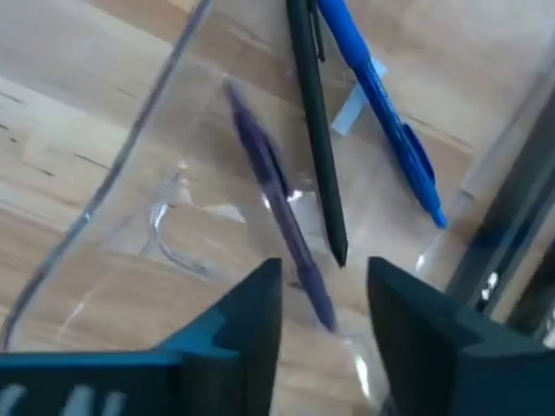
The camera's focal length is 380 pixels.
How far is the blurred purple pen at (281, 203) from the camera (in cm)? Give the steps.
Physical span ~ 15.2 cm
Edge pixels: (230, 81), (335, 330)
Apparent span = sqrt((335 - 230)**2 + (330 - 81)**2) = 270 px
Distance from the camera = focal length * physical span / apparent span = 380 * 15.2 / 270 = 21.4 cm
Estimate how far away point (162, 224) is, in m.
0.191
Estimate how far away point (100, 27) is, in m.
0.164
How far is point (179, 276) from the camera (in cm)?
19.9
